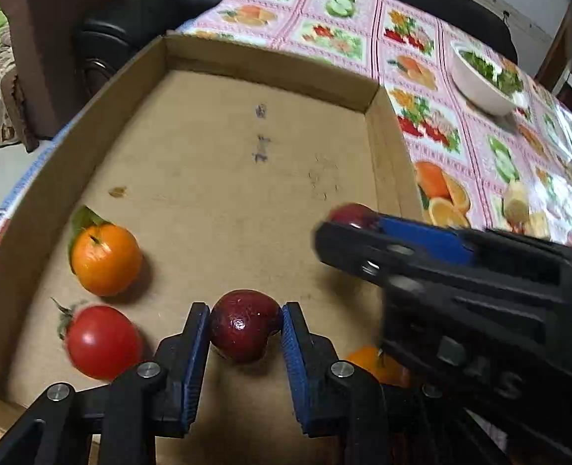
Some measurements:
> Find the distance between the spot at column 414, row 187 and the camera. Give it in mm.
About 177 mm.
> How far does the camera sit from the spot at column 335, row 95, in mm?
Roughly 258 mm from the viewpoint.
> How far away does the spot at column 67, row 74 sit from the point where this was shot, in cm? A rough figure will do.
Roughly 92 cm.
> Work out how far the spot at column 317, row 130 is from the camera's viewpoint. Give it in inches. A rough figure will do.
9 in or so.
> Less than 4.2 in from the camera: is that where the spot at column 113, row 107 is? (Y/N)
N
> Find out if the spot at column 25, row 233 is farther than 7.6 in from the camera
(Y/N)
N
